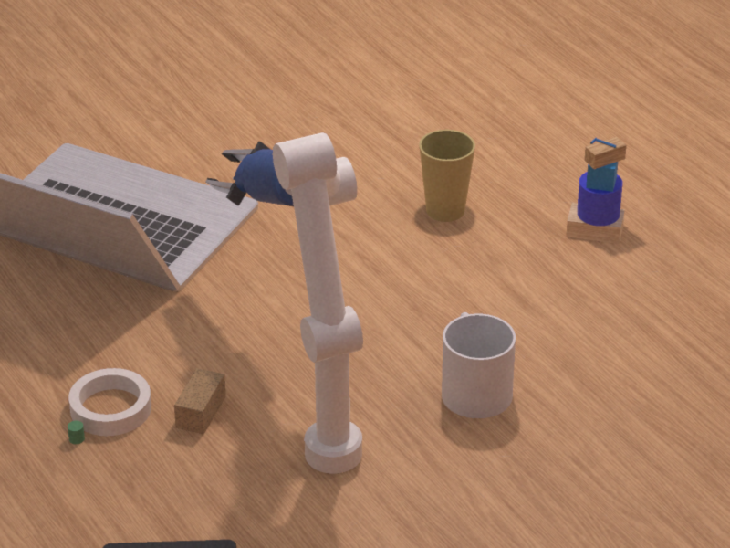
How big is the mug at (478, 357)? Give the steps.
Real span: about 13.0 cm
Edges: (477, 418), (479, 314)
Apparent span = sqrt((479 - 477)^2 + (418 - 314)^2) = 104 px
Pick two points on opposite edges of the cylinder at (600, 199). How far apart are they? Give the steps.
Real span: about 6.0 cm
Edges: (577, 197), (621, 201)
Apparent span = sqrt((621 - 577)^2 + (201 - 197)^2) = 44 px
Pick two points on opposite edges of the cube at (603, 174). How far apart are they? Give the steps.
Real span: about 4.0 cm
Edges: (587, 173), (616, 176)
Apparent span = sqrt((616 - 587)^2 + (176 - 173)^2) = 29 px
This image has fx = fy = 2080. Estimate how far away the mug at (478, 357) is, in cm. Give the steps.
Distance = focal length * real span / apparent span = 2080 * 13.0 / 104 = 260.0 cm
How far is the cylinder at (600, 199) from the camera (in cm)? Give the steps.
Distance = focal length * real span / apparent span = 2080 * 6.0 / 44 = 283.6 cm
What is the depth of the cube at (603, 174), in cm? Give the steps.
Distance = focal length * real span / apparent span = 2080 * 4.0 / 29 = 286.9 cm
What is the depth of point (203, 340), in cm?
273.0
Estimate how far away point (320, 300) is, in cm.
240.0
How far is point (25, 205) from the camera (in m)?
2.751
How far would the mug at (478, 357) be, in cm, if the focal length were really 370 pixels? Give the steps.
Distance = focal length * real span / apparent span = 370 * 13.0 / 104 = 46.2 cm
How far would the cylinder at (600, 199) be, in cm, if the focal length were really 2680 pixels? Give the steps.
Distance = focal length * real span / apparent span = 2680 * 6.0 / 44 = 365.5 cm
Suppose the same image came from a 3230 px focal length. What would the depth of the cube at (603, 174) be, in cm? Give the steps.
Distance = focal length * real span / apparent span = 3230 * 4.0 / 29 = 445.5 cm
